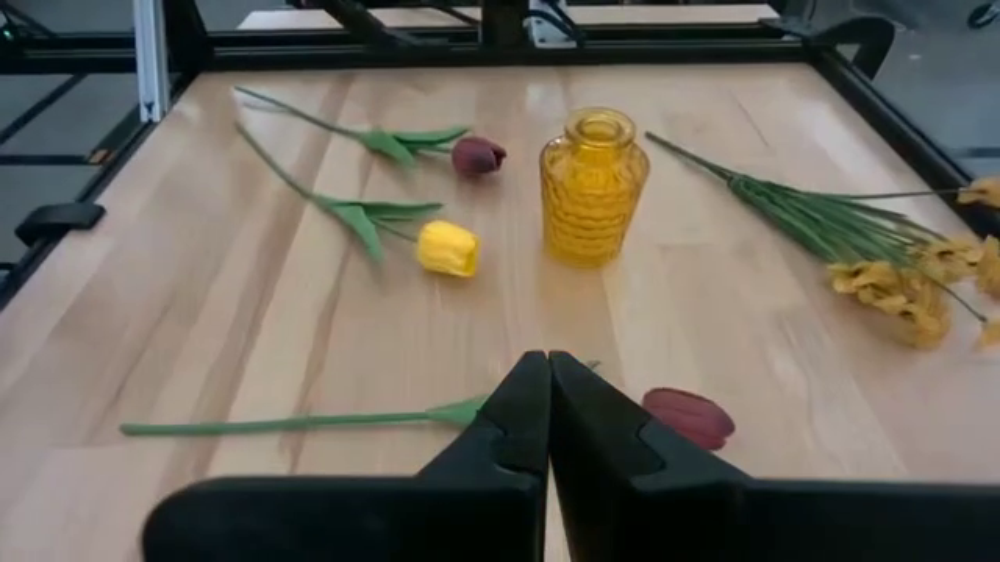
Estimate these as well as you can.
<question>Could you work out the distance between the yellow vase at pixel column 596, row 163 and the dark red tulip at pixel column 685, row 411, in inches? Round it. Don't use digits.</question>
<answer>six inches</answer>
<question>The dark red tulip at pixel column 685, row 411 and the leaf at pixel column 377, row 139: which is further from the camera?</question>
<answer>the leaf</answer>
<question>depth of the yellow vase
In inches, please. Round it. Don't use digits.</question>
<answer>twelve inches</answer>
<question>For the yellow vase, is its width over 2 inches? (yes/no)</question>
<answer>yes</answer>
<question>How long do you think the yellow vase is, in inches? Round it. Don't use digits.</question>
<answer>four inches</answer>
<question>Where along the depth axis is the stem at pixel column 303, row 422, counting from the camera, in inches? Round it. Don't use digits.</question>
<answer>eleven inches</answer>
